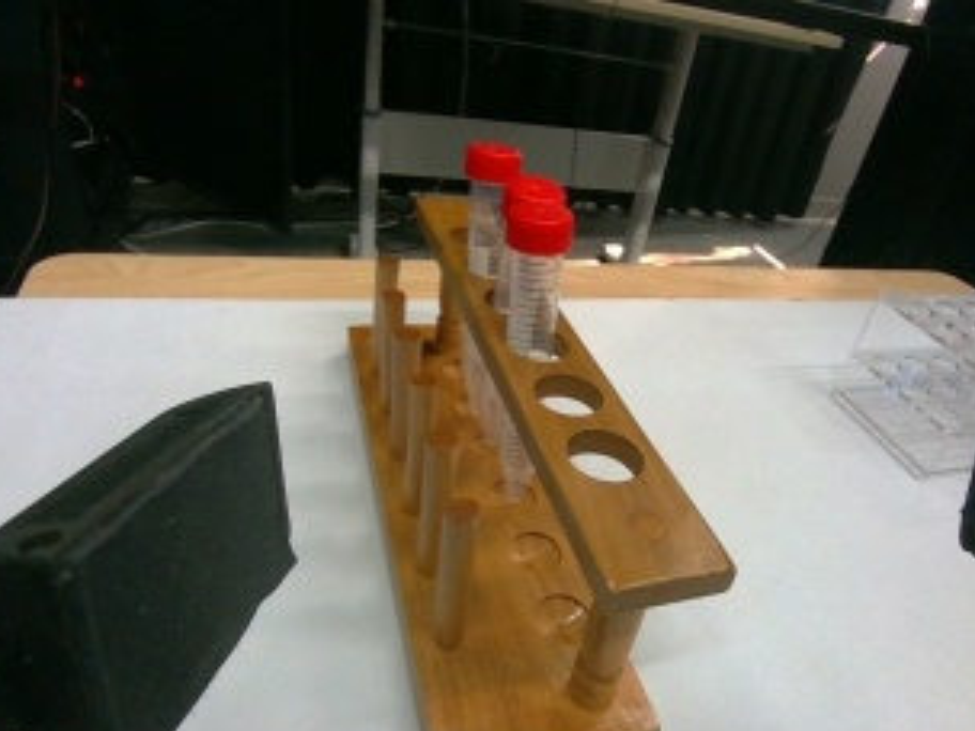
1. How far should the jaws open to grab the red cap at pixel column 540, row 222?
approx. 0.8 inches
